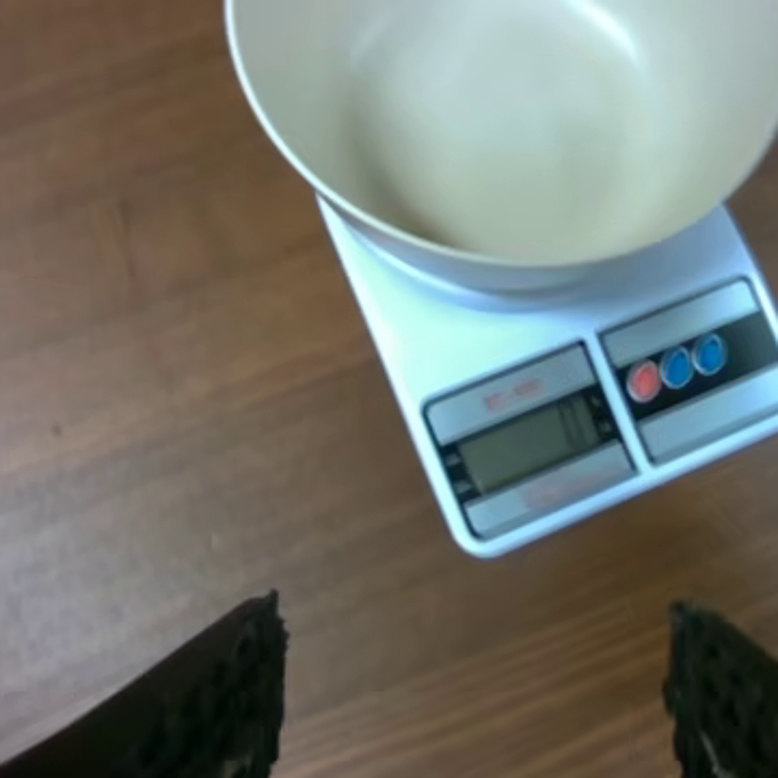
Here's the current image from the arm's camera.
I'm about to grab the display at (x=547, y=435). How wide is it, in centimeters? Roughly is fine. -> Approximately 2 cm
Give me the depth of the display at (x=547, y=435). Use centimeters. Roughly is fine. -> Approximately 26 cm
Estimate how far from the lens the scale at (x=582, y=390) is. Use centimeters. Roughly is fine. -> Approximately 27 cm
